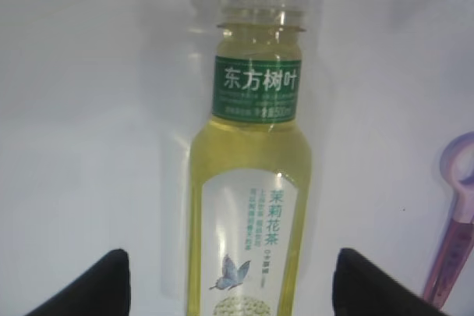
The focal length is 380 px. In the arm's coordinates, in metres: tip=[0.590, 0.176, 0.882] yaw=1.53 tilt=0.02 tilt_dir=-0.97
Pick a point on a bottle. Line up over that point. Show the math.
Bottle: at (251, 154)
Spot straight below the gripper: (232, 199)
Offset right in the image ≈ 0.008 m
Offset up in the image ≈ 0.020 m
Image right, in the arm's axes = (cos(yaw), sin(yaw)) = (cos(1.53), sin(1.53)) = (0.041, 0.999)
Image up, in the arm's axes = (-sin(yaw), cos(yaw)) = (-0.999, 0.041)
Move = offset right * image right + offset up * image up = 0.008 * (0.041, 0.999) + 0.020 * (-0.999, 0.041) = (-0.020, 0.009) m
Goal = tip + move = (0.590, 0.176) + (-0.020, 0.009) = (0.570, 0.185) m
Distance to move = sqrt((-0.020)^2 + 0.009^2) = 0.022 m
Lined up before the move (within 0.02 m)? 0.022 >= 0.02, so no
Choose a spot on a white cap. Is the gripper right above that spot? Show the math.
White cap: at (289, 15)
Spot straight below the gripper: (232, 199)
Offset right in the image ≈ 0.028 m
Offset up in the image ≈ 0.077 m
Image right, in the arm's axes = (cos(yaw), sin(yaw)) = (cos(1.53), sin(1.53)) = (0.041, 0.999)
Image up, in the arm's axes = (-sin(yaw), cos(yaw)) = (-0.999, 0.041)
Move = offset right * image right + offset up * image up = 0.028 * (0.041, 0.999) + 0.077 * (-0.999, 0.041) = (-0.076, 0.031) m
Goal = tip + move = (0.590, 0.176) + (-0.076, 0.031) = (0.514, 0.207) m
Distance to move = sqrt((-0.076)^2 + 0.031^2) = 0.082 m
Lined up (within 0.02 m)? 0.082 >= 0.02, so no
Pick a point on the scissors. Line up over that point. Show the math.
Scissors: at (455, 249)
Spot straight below the gripper: (232, 199)
Offset right in the image ≈ 0.145 m
Offset up in the image ≈ -0.061 m
Image right, in the arm's axes = (cos(yaw), sin(yaw)) = (cos(1.53), sin(1.53)) = (0.041, 0.999)
Image up, in the arm's axes = (-sin(yaw), cos(yaw)) = (-0.999, 0.041)
Move = offset right * image right + offset up * image up = 0.145 * (0.041, 0.999) + (-0.061) * (-0.999, 0.041) = (0.067, 0.142) m
Goal = tip + move = (0.590, 0.176) + (0.067, 0.142) = (0.657, 0.318) m
Distance to move = sqrt(0.067^2 + 0.142^2) = 0.157 m
Lined up before the move (within 0.02 m)? 0.157 >= 0.02, so no
